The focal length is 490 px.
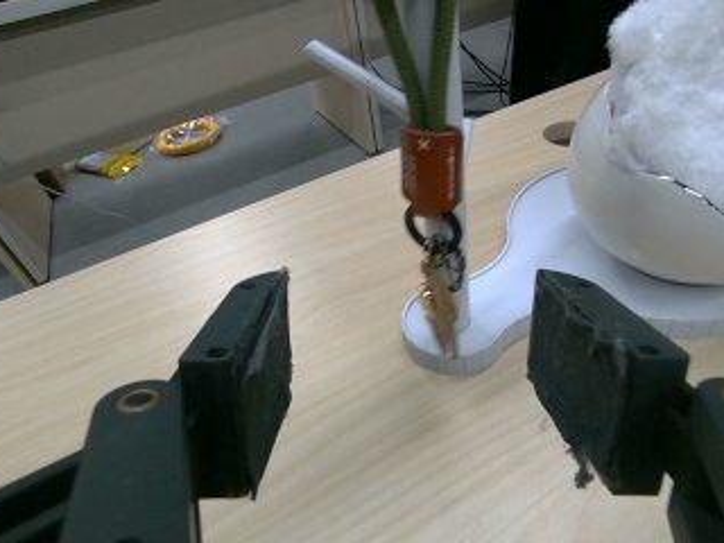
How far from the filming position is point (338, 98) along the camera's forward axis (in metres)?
1.878

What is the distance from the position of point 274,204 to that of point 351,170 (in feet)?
0.253

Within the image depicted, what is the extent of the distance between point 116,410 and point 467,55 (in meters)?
2.235

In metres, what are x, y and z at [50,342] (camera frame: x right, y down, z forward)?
(-0.209, 0.048, 0.333)

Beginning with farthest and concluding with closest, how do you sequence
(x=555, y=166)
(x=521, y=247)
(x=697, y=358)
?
1. (x=555, y=166)
2. (x=521, y=247)
3. (x=697, y=358)

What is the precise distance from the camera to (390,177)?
426 mm

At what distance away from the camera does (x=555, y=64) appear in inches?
56.68

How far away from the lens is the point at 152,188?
1.811 meters

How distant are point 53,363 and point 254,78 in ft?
4.241

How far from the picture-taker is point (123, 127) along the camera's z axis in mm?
1357

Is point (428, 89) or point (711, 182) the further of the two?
point (711, 182)

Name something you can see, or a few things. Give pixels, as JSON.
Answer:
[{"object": "keyring", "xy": [433, 240]}]

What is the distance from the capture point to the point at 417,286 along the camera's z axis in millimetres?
319

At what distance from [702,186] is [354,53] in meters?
1.486

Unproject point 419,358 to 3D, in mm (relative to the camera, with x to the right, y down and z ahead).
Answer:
(32, 48, 269)

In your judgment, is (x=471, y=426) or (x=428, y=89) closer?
(x=428, y=89)

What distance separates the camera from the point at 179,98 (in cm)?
138.1

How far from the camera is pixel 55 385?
302mm
